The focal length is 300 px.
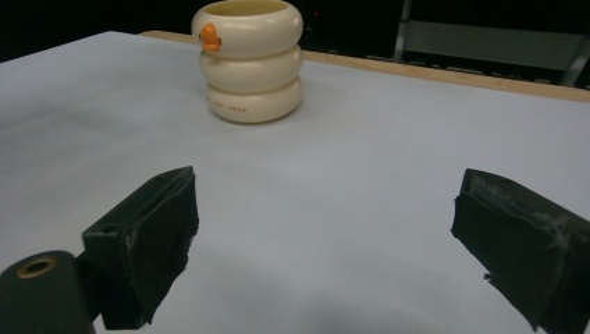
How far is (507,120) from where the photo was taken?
0.298 meters

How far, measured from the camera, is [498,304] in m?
0.157

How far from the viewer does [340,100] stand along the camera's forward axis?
0.339m

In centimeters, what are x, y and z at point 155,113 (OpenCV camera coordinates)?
(-15.1, -5.7, 32.6)

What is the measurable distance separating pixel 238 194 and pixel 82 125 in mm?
204

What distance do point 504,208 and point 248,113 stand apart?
0.243m

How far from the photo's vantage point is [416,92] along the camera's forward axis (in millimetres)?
354

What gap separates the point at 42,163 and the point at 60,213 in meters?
0.078

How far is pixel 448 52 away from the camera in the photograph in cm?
152.0

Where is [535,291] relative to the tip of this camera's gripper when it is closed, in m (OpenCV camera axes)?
(0.043, 0.020, -0.048)

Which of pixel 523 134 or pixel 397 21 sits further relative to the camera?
pixel 397 21

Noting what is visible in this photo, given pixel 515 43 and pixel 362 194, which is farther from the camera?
pixel 515 43

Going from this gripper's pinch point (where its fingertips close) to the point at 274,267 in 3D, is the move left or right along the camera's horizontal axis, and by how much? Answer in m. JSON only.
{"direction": "left", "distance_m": 0.020}

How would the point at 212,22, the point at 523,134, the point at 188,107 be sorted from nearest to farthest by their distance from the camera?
the point at 212,22
the point at 523,134
the point at 188,107

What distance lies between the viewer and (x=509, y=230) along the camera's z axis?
7.0 centimetres

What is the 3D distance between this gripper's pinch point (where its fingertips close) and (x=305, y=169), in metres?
0.135

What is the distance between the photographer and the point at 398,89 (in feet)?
1.179

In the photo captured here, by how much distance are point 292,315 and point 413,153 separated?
0.563 feet

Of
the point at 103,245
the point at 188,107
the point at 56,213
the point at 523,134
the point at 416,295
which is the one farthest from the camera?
the point at 188,107

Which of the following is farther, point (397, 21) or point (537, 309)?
point (397, 21)

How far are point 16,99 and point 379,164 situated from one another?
426mm

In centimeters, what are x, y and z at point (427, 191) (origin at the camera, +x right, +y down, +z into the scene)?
(9.9, 1.8, 22.3)

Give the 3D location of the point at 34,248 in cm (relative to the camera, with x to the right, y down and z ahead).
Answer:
(-16.5, 5.2, 19.0)

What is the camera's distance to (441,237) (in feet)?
0.626

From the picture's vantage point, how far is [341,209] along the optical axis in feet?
0.694

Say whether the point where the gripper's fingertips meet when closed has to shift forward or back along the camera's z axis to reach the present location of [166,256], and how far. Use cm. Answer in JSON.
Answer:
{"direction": "back", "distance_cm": 4.1}

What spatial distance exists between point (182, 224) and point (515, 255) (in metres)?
0.080
